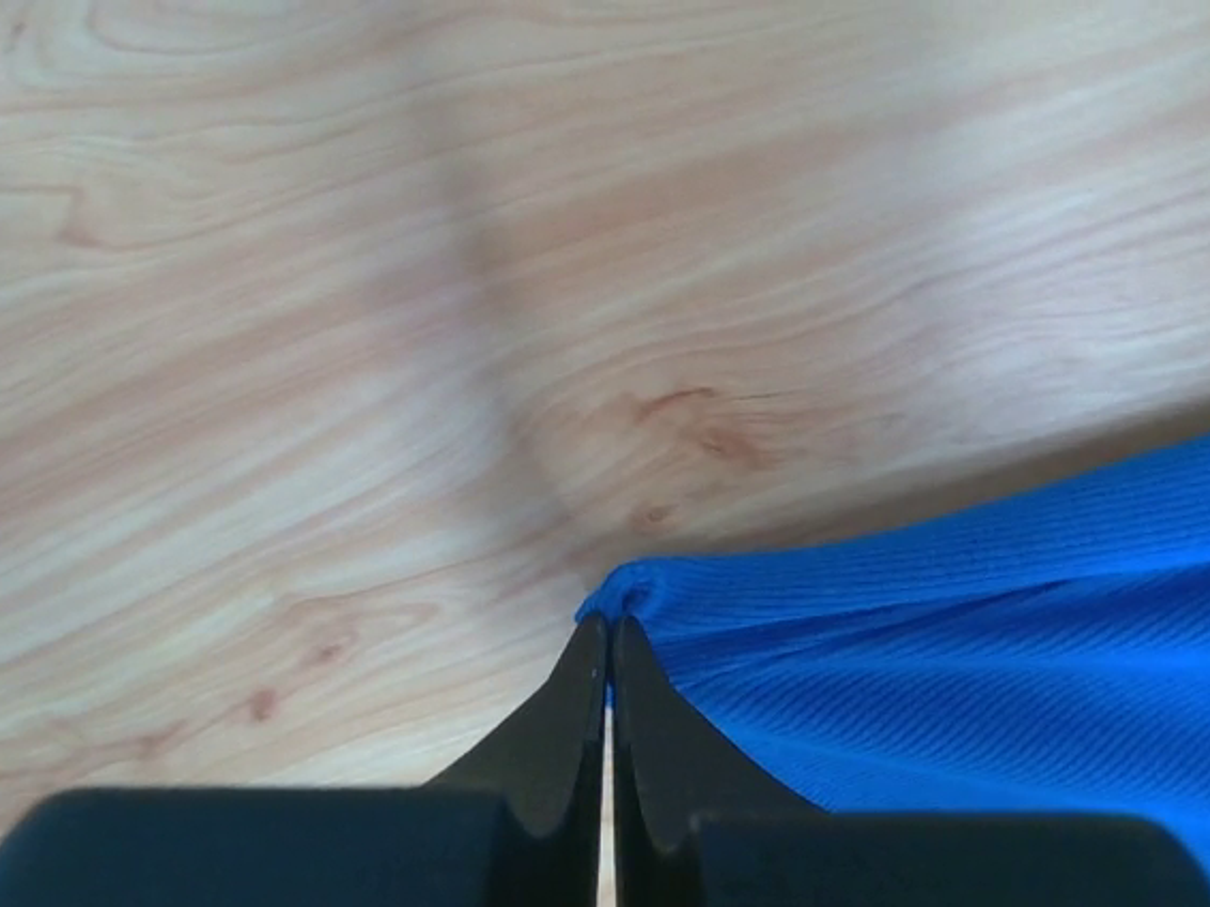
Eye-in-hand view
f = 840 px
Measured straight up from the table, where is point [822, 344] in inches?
0.0
